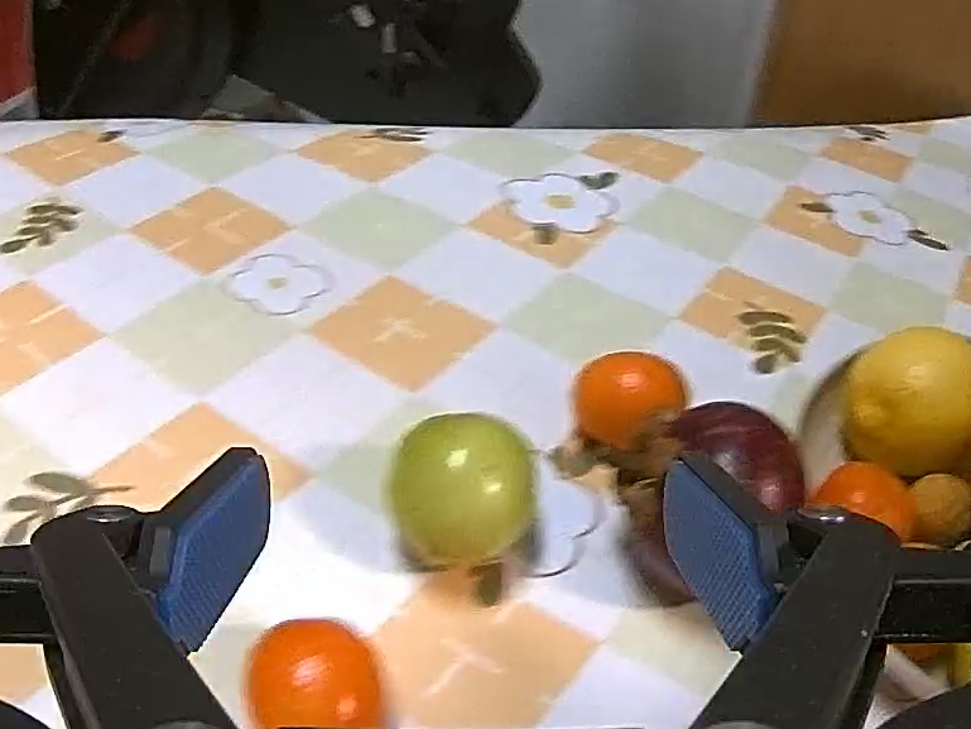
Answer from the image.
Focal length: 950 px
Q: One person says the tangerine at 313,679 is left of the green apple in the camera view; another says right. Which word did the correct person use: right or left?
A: Left
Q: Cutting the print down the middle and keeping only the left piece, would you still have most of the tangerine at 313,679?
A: Yes
